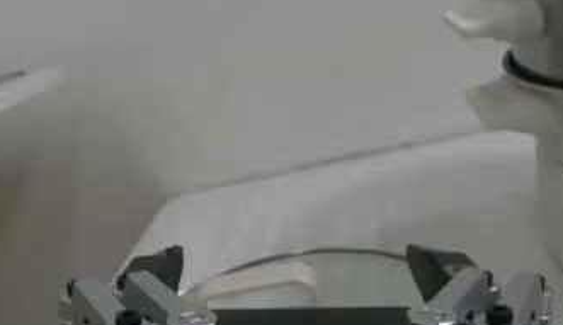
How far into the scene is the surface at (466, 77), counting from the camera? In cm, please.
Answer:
68.1 cm
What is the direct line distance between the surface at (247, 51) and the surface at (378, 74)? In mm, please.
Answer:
165 mm
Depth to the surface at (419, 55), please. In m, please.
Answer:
0.676 m
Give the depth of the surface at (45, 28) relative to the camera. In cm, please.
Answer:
70.6 cm
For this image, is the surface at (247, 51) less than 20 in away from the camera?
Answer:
no
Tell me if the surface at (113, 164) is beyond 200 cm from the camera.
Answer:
no
